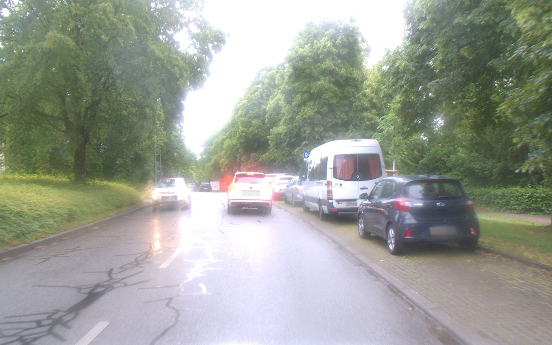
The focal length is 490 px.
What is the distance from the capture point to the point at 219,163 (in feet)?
232

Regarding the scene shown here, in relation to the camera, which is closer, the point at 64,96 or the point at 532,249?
the point at 532,249

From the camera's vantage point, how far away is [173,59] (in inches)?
773

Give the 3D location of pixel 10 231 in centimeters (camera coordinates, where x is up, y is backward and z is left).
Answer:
(-125, -1077, 588)

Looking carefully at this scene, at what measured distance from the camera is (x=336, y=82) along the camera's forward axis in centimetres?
3991

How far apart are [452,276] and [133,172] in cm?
3577

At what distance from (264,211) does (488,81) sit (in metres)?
11.0

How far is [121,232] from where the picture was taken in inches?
547

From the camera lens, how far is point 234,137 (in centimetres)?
7097

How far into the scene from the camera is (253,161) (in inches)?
2487

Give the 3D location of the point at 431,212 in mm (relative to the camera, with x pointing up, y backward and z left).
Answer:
(-724, -9119, -2920)

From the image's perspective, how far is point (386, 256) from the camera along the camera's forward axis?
9248 mm

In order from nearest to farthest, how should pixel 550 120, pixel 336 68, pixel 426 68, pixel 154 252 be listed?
pixel 550 120, pixel 154 252, pixel 426 68, pixel 336 68

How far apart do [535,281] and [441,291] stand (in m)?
1.59

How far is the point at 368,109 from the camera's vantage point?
38.6 m

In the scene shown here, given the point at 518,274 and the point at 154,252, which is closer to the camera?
the point at 518,274

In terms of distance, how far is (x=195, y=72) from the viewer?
2038 cm

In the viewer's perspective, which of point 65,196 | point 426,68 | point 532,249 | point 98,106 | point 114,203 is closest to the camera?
point 532,249

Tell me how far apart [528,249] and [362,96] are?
99.7ft

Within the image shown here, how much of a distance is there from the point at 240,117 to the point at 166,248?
55089 mm

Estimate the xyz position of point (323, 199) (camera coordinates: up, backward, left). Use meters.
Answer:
(-0.86, -16.37, -1.59)

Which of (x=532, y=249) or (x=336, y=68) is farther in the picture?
(x=336, y=68)

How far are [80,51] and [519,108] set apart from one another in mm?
15379
